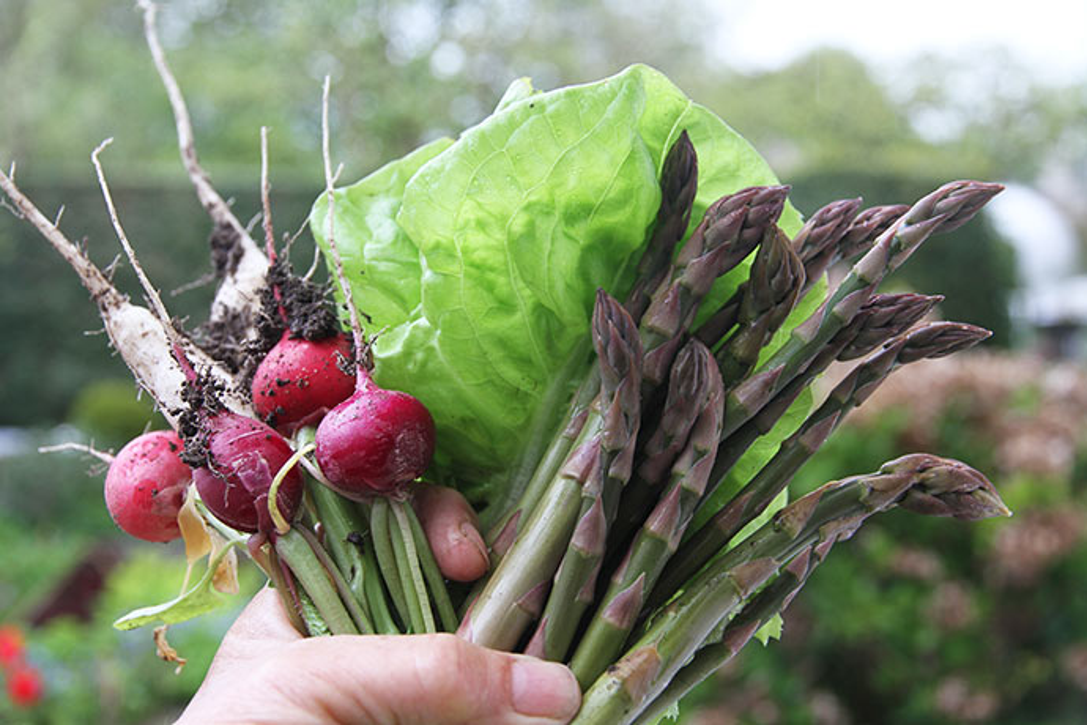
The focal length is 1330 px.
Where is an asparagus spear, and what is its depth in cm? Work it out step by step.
Location: (588, 390)
Edges: (493, 563), (695, 153)
Span in pixels = √((695 − 493)² + (563 − 153)²) = 457 px
Real span ≈ 11.8 cm
Depth = focal length × real span ÷ span in pixels = 1330 × 11.8 ÷ 457 = 34.3 cm
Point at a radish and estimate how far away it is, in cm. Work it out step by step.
Location: (370, 413)
Edges: (326, 79), (383, 492)
Span in pixels = √((383 − 326)² + (492 − 79)²) = 417 px
Real span ≈ 10.2 cm
Depth = focal length × real span ÷ span in pixels = 1330 × 10.2 ÷ 417 = 32.5 cm
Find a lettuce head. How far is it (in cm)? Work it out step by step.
Location: (520, 254)
Edges: (388, 386), (681, 93)
Span in pixels = √((681 − 388)² + (386 − 93)²) = 414 px
Real span ≈ 10.8 cm
Depth = focal length × real span ÷ span in pixels = 1330 × 10.8 ÷ 414 = 34.7 cm
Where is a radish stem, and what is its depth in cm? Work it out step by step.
Location: (432, 574)
Edges: (405, 505), (452, 631)
Span in pixels = √((452 − 405)² + (631 − 505)²) = 134 px
Real span ≈ 3.4 cm
Depth = focal length × real span ÷ span in pixels = 1330 × 3.4 ÷ 134 = 33.7 cm
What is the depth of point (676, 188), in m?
0.34
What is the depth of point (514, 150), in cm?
33.0
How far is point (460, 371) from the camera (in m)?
0.35
